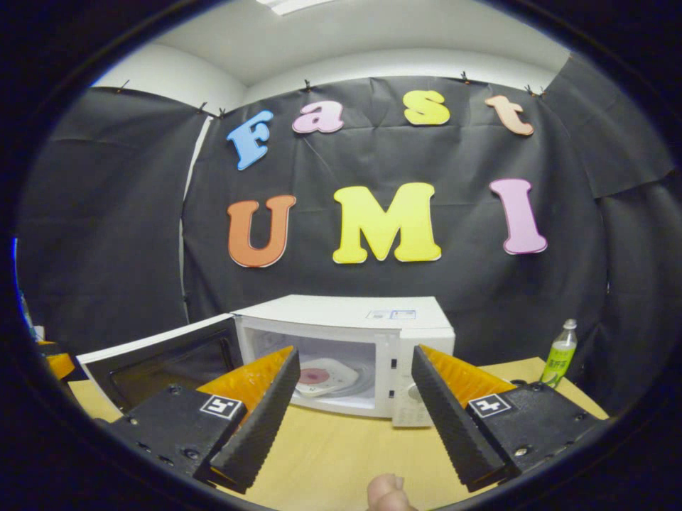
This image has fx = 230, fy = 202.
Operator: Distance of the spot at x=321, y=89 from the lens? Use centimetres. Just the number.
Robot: 81.8
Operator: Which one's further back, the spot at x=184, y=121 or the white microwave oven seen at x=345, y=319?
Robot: spot at x=184, y=121
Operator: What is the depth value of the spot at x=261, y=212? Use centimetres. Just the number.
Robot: 82.9
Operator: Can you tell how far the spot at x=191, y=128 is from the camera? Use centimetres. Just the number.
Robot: 81.7
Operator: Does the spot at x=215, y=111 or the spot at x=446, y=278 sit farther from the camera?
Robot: spot at x=215, y=111
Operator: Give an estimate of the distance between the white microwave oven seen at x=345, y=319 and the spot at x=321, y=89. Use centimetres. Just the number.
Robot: 112.7
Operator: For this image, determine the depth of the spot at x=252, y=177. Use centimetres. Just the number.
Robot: 85.6
